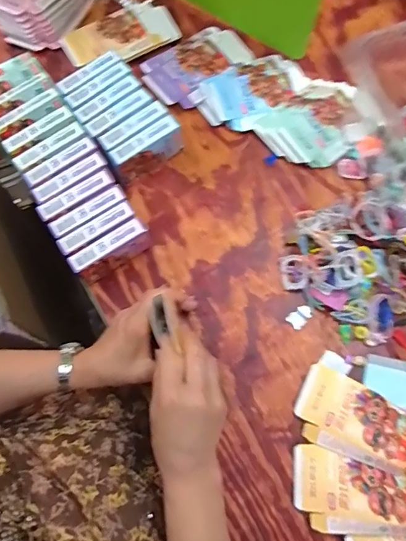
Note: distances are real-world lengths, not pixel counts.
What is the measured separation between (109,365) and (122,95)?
1.101 feet

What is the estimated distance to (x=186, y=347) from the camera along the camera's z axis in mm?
427

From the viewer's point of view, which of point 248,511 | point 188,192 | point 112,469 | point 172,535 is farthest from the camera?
point 188,192

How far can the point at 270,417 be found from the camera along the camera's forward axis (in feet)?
1.67

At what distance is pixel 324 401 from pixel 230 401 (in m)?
0.11

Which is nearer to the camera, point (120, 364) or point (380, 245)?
point (120, 364)

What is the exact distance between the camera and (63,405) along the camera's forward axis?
523mm

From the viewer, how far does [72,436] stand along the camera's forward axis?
0.45 metres

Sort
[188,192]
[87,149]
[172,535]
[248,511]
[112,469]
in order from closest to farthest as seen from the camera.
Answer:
[172,535]
[112,469]
[248,511]
[87,149]
[188,192]

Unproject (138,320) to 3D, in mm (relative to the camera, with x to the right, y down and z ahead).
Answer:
(-69, 52, 463)

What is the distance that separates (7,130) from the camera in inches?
21.26

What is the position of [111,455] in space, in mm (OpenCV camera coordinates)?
(-93, 188, 450)

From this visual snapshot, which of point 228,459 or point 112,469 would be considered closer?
point 112,469

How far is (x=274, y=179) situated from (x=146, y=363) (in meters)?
0.30

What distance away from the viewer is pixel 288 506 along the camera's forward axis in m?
0.48

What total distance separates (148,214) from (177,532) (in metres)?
0.36

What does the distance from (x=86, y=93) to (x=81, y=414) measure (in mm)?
394

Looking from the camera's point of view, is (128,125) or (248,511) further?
(128,125)

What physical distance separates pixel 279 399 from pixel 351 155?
13.39 inches

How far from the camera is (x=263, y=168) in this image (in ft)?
1.95

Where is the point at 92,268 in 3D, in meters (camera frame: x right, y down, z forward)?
(-0.127, -0.003, 0.499)

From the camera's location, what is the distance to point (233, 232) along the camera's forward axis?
571 mm

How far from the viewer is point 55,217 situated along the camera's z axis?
50.4 cm
